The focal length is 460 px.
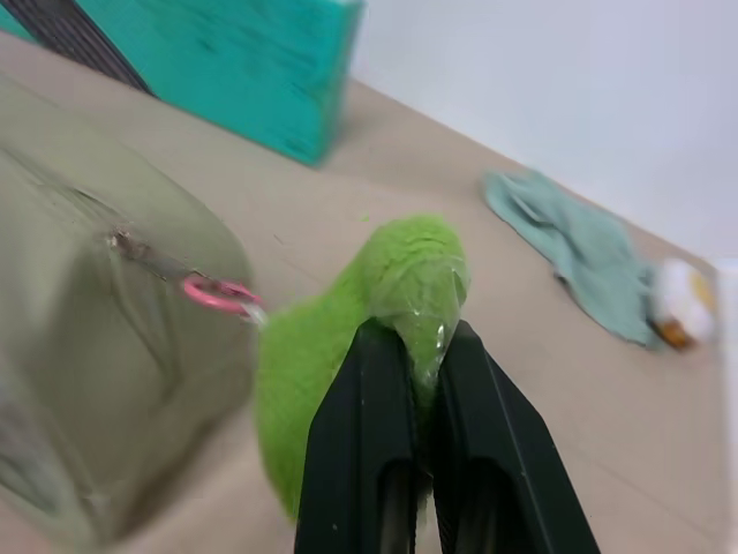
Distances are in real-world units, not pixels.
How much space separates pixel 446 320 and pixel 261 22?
424 millimetres

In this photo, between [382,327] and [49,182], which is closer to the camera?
[382,327]

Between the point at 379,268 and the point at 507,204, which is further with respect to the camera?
the point at 507,204

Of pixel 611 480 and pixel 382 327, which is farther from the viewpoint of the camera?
pixel 611 480

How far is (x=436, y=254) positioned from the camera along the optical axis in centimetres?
7.8

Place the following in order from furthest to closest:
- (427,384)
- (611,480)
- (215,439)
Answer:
(611,480)
(215,439)
(427,384)

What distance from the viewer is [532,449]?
2.44 inches

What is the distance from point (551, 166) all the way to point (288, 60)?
37.9 centimetres

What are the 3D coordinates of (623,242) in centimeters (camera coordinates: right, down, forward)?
(26.9, -3.6, 46.9)

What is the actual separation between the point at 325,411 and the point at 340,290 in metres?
0.039

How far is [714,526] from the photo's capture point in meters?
0.320

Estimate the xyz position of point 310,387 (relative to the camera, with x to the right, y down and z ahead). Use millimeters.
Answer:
(-11, 23, 97)

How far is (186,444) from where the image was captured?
0.247m

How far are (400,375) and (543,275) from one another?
43.9 cm

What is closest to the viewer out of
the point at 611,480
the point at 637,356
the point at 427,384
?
the point at 427,384

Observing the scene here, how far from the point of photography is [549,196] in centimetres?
50.9

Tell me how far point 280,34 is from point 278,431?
1.326 ft

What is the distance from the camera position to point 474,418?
0.209 ft

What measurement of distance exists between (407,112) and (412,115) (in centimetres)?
1.0

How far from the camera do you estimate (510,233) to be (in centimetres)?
50.4

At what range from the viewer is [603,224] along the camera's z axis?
0.483 m

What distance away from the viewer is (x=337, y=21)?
1.286ft

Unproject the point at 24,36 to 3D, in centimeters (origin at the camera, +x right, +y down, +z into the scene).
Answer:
(-38.6, -27.5, 51.3)
